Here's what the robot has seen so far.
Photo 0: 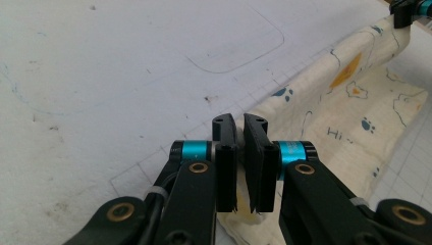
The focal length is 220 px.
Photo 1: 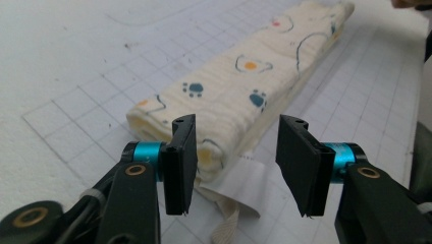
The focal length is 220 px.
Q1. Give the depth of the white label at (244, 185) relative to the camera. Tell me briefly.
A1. About 13.7 centimeters from the camera.

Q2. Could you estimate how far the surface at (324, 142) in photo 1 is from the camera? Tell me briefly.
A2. 18.4 centimeters from the camera.

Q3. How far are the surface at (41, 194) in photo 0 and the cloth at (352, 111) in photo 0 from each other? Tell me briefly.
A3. Best guess: 26.4 centimeters.

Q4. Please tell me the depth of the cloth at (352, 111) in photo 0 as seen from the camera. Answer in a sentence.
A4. That's 22.5 centimeters.

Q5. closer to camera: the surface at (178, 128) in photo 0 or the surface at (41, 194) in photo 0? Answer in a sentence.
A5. The surface at (41, 194) in photo 0 is closest.

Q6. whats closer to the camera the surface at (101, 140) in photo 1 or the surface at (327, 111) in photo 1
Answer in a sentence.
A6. Pretty sure it's the surface at (101, 140) in photo 1.

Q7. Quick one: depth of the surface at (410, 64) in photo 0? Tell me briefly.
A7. Close to 33.2 centimeters.

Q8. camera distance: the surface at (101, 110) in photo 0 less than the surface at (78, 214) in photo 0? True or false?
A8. false

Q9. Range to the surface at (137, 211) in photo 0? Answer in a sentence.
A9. I'd say 5.4 centimeters.

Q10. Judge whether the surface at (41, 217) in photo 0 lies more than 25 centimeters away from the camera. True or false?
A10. false

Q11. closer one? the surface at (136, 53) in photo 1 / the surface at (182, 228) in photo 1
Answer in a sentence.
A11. It looks like the surface at (182, 228) in photo 1 is nearer.

